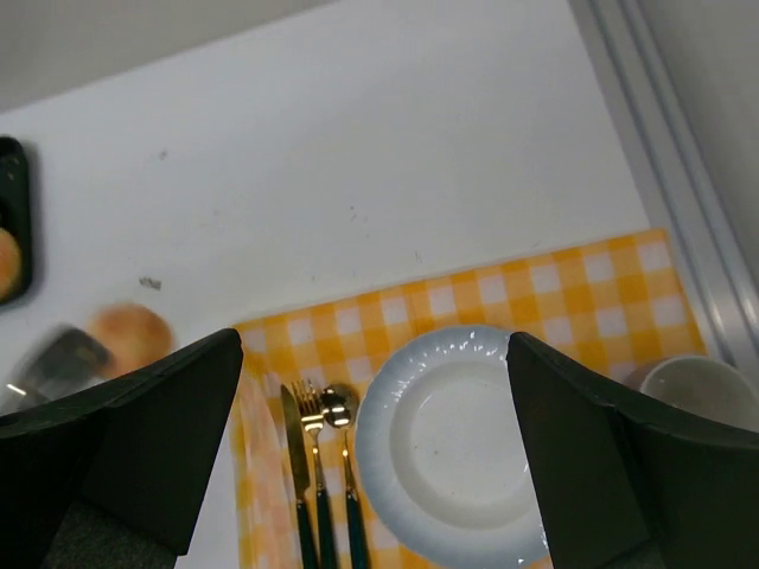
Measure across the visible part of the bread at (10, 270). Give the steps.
Actual size ≈ 7.3 cm
Edges: (10, 234), (10, 293)
Apparent size = 293 − 234 = 59 px
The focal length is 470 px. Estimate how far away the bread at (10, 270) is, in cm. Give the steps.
Depth = focal length × actual size ÷ apparent size = 470 × 7.3 ÷ 59 = 58.2 cm
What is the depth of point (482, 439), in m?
0.432
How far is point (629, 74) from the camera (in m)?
0.506
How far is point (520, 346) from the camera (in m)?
0.135
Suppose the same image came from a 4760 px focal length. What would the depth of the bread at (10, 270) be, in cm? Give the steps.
Depth = focal length × actual size ÷ apparent size = 4760 × 7.3 ÷ 59 = 588.9 cm
